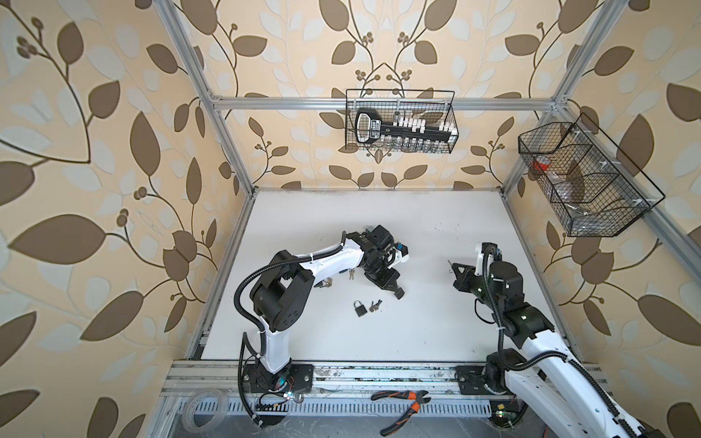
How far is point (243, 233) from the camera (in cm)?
109.2
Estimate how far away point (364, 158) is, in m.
1.139
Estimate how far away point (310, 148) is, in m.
1.096
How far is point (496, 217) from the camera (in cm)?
113.4
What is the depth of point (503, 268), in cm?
61.2
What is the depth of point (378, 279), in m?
0.782
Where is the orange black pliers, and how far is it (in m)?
(418, 397), 0.716 m
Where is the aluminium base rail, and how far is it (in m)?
(424, 381), 0.759 m
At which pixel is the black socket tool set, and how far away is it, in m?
(369, 126), 0.858 m
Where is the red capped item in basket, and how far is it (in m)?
(541, 163), 0.897 m
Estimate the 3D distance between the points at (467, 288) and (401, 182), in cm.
63.9
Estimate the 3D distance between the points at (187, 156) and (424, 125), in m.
0.752
